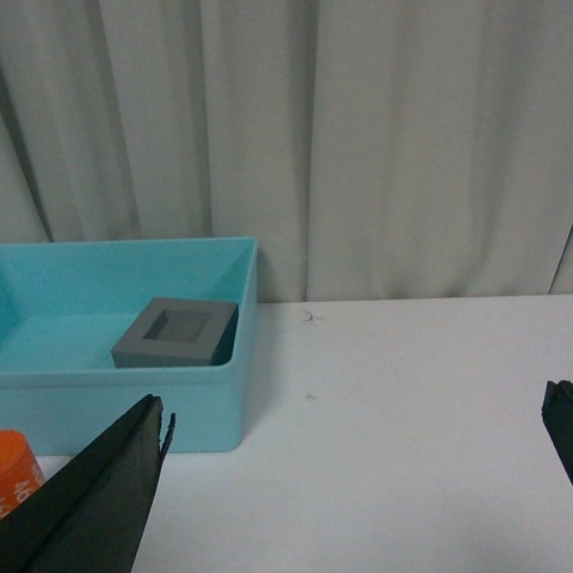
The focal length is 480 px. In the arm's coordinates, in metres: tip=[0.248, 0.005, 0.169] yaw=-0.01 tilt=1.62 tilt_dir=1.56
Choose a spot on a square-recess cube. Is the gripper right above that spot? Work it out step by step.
Square-recess cube: pixel (178, 331)
Spot straight below the gripper: below the picture
Error right in the picture ≈ -0.127 m
Error up in the picture ≈ 0.306 m
Picture right, in the arm's axes = (cos(yaw), sin(yaw)) = (cos(-0.01), sin(-0.01)) = (1.000, -0.010)
Picture up, in the arm's axes = (-sin(yaw), cos(yaw)) = (0.010, 1.000)
Move = error right × picture right + error up × picture up = -0.127 × (1.000, -0.010) + 0.306 × (0.010, 1.000) = (-0.124, 0.307) m
New position = tip + move = (0.248, 0.005) + (-0.124, 0.307) = (0.124, 0.312) m
Length of the move = √((-0.124)² + 0.307²) = 0.331 m
Lined up (within 0.02 m)? 0.331 ≥ 0.02, so no
